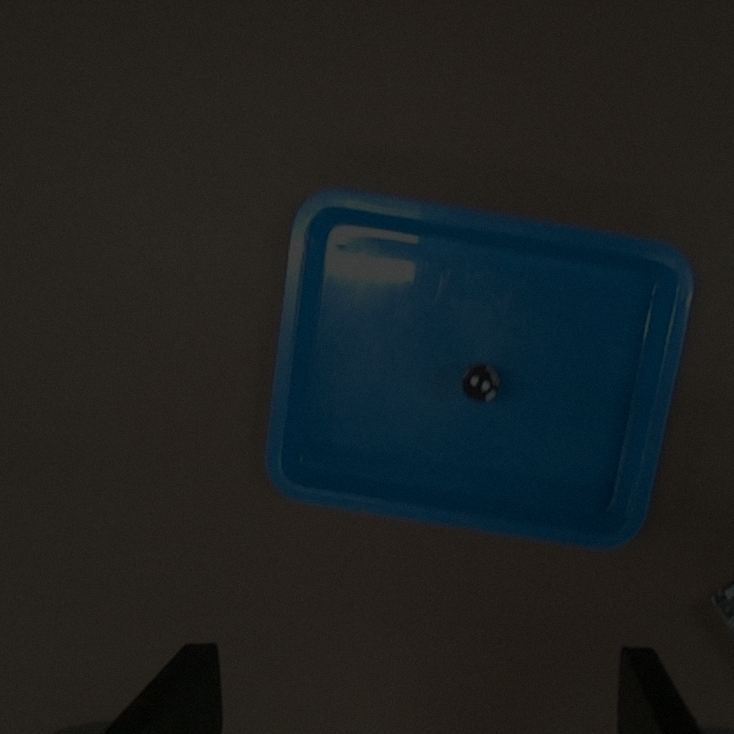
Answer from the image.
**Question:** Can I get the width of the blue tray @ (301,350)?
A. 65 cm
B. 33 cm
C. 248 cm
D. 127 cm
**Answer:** B. 33 cm

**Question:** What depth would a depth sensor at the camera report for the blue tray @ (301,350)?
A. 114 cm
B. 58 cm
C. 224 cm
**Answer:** B. 58 cm

